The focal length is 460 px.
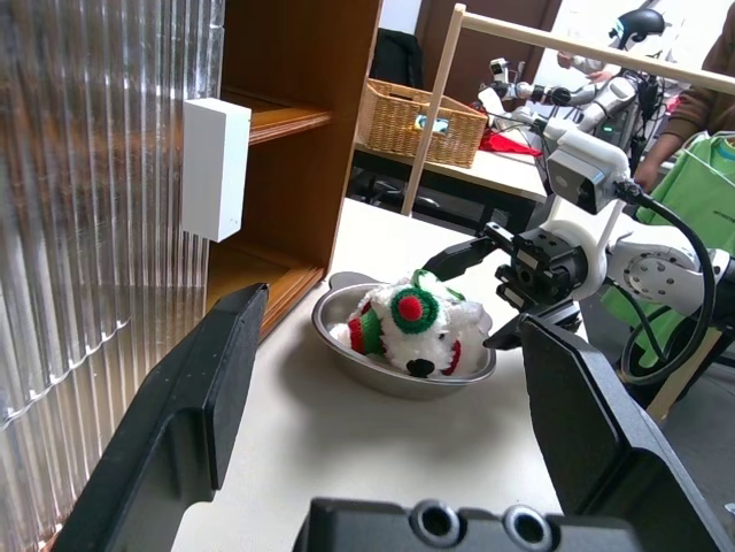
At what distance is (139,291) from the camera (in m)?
0.19

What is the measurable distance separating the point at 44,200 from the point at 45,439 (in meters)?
0.09

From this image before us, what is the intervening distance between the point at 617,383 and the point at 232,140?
0.517 feet

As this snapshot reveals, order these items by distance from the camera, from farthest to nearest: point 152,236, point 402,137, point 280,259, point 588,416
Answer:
point 402,137 > point 280,259 > point 152,236 > point 588,416

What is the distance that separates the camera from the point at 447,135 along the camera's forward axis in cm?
115.4

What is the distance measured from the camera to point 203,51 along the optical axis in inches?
6.85

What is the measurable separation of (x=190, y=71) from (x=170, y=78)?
0.01m

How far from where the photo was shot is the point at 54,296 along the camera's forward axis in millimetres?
144

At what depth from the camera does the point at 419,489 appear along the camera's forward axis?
278mm

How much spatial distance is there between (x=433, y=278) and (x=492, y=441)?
0.12 metres

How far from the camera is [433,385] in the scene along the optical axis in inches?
12.68

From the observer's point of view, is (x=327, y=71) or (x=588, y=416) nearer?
(x=588, y=416)

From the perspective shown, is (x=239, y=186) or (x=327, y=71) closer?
(x=239, y=186)

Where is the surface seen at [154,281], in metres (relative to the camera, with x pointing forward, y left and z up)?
(0.193, 0.091, -0.001)

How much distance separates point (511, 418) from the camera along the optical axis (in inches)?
13.74

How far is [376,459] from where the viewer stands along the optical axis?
0.957 ft

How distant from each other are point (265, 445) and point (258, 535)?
0.06 m

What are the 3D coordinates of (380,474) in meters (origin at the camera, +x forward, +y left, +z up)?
(0.281, -0.009, -0.122)

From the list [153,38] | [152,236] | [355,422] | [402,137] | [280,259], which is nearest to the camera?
[153,38]

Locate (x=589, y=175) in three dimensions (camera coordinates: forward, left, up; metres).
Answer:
(0.274, -0.136, 0.063)

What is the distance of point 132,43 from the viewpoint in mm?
141

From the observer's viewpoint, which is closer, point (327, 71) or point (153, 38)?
point (153, 38)

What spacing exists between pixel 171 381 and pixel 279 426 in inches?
9.58
